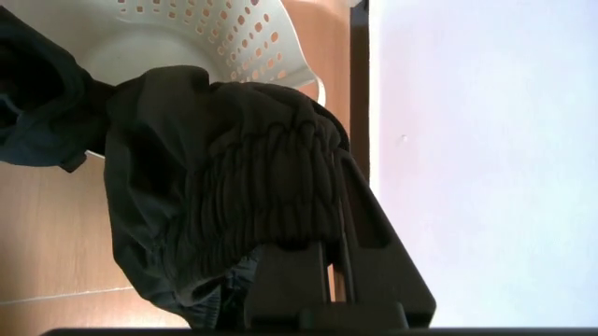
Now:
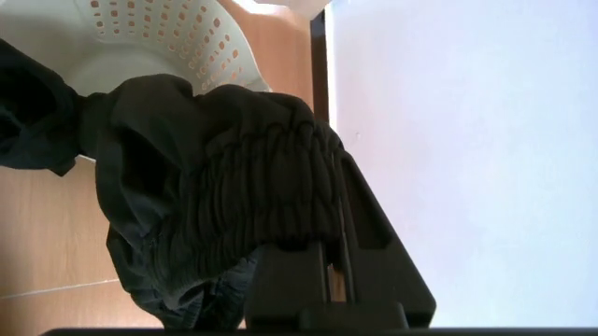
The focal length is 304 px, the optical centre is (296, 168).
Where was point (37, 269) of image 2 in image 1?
[43, 273]
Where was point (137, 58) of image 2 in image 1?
[161, 40]
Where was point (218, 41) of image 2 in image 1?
[254, 22]
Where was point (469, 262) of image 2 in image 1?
[552, 304]
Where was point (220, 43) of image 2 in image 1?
[257, 24]
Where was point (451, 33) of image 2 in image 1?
[541, 19]
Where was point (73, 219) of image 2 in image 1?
[84, 219]
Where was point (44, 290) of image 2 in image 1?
[49, 297]
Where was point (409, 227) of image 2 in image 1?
[466, 249]
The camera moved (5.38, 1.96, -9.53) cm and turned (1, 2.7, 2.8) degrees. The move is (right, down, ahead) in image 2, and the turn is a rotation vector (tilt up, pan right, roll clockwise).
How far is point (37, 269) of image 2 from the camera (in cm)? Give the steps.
In image 1: (43, 273)
Lens distortion: small
Without the rotation = (43, 273) rotated by (-1, -2.7, -2.8) degrees = (22, 297)
Parallax in y = 297 - 269 = 28 px
Pixels from centre = 297 - 168 = 129 px
Depth = (focal length · move down - pixels from centre · move ahead) / parallax = (304 · 1.96 - 129 · (-9.53)) / 28 = (595.84 - (-1229.37)) / 28 = 1825.21 / 28 = 65.2 cm
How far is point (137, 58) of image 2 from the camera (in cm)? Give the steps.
In image 1: (161, 40)
Lens distortion: small
Without the rotation = (161, 40) rotated by (-1, -2.7, -2.8) degrees = (138, 51)
Parallax in y = 51 - 58 = -7 px, too small to triangulate
Depth by eye ≈ 75.9 cm
